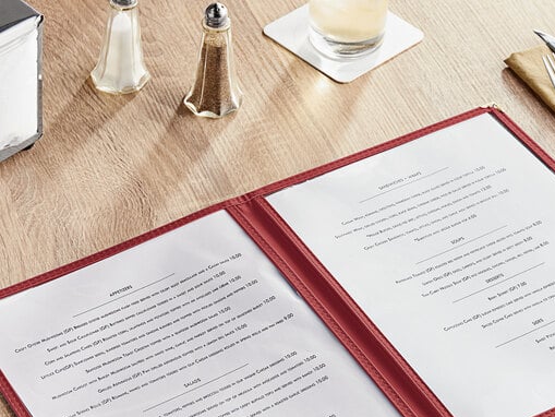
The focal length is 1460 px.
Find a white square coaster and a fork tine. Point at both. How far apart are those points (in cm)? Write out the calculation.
White square coaster: at (344, 67), depth ~ 129.3 cm
Fork tine: at (553, 76), depth ~ 129.2 cm
Difference in the image plane ~ 18.5 cm
Depth difference = 129.3 - 129.2 = 0.1 cm
Total distance = sqrt(difference in the image plane**2 + depth difference**2) = sqrt(18.5**2 + 0.1**2) = 18.5 cm
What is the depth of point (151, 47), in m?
1.286
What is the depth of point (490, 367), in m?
1.104
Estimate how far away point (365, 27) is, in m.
1.273
